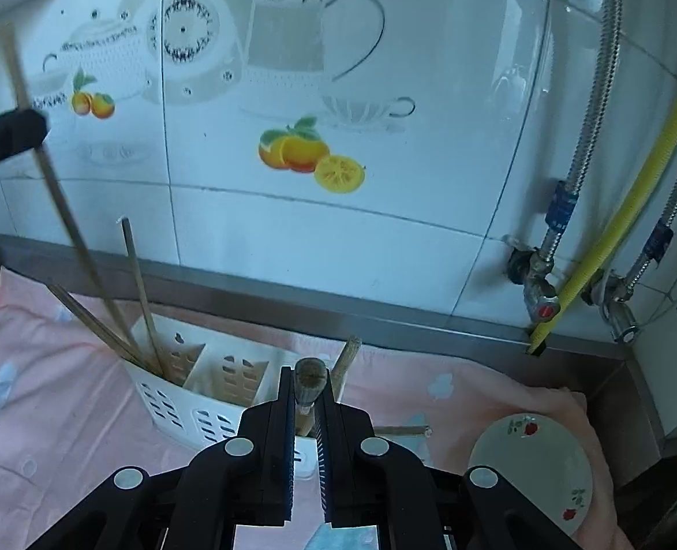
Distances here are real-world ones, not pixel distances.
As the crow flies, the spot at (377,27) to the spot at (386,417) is 412 mm.
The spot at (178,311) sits 403 mm from the camera.
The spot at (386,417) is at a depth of 411 mm.
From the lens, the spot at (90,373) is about 372 mm away.
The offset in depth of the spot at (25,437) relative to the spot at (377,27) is 39 mm.
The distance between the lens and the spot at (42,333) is 391 mm.
